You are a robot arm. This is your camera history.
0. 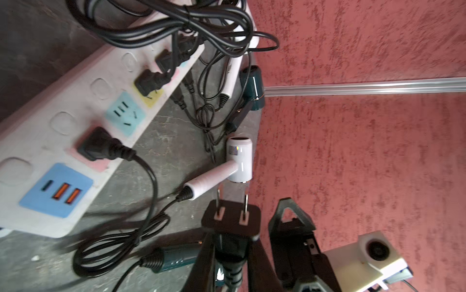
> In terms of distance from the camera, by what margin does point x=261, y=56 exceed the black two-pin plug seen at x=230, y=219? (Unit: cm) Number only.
56.2
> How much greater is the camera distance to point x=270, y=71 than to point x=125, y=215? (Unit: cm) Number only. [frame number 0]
49.5
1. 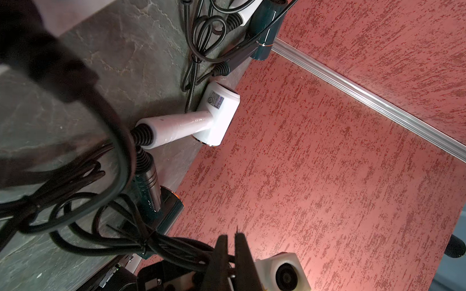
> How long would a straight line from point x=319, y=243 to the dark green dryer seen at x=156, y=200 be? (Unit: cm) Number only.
63.6
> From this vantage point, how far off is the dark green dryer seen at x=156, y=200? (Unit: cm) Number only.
31.4
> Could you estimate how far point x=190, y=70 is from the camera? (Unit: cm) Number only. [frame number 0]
27.7
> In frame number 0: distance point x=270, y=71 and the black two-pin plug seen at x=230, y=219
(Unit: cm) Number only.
73.6
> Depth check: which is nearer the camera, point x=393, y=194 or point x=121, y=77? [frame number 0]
point x=121, y=77
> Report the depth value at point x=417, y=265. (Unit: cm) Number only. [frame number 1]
69.9
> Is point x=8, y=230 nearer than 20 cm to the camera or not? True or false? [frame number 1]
true
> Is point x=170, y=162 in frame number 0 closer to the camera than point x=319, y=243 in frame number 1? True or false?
true
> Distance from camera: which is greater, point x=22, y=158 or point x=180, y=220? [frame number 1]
point x=180, y=220
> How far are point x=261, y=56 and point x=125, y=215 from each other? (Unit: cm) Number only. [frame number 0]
64.5
